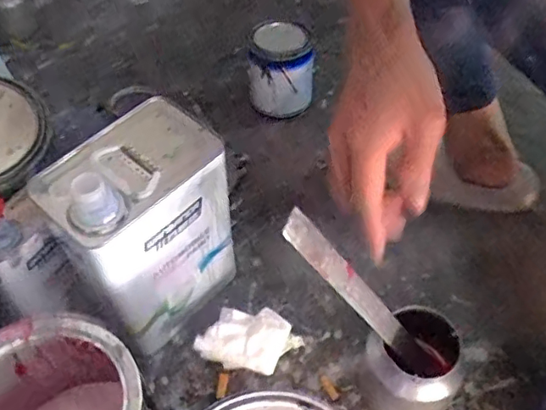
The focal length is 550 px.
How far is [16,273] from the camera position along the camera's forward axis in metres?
0.534

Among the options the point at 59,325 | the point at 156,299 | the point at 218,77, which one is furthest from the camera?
the point at 218,77

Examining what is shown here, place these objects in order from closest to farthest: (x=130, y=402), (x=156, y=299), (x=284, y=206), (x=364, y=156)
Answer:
(x=364, y=156) → (x=130, y=402) → (x=156, y=299) → (x=284, y=206)

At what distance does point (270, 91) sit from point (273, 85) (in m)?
0.015

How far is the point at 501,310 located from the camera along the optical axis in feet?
2.309

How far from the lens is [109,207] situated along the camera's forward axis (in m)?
0.461

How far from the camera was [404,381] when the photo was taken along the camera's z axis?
55.8cm

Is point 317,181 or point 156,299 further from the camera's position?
point 317,181

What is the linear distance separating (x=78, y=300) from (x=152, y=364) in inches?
5.31

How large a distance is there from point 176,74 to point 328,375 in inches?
25.50

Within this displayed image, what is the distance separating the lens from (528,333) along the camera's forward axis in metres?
0.686

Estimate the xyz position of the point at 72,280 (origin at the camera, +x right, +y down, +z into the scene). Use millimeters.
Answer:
(-213, 81, 588)

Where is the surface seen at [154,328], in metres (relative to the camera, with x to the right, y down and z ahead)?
(-0.139, 0.145, 0.649)

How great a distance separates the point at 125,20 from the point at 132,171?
80.8cm

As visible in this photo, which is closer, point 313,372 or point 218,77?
point 313,372

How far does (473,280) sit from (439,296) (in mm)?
52

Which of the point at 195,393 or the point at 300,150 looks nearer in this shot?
the point at 195,393

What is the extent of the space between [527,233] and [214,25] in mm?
733

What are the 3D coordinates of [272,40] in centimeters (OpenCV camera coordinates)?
(-0.1, -26.7, 89.6)

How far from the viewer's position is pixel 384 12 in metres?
0.399

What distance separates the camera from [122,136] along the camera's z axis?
20.76 inches

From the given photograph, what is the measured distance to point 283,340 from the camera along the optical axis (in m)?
0.654

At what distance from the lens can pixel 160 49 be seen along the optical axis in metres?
1.041
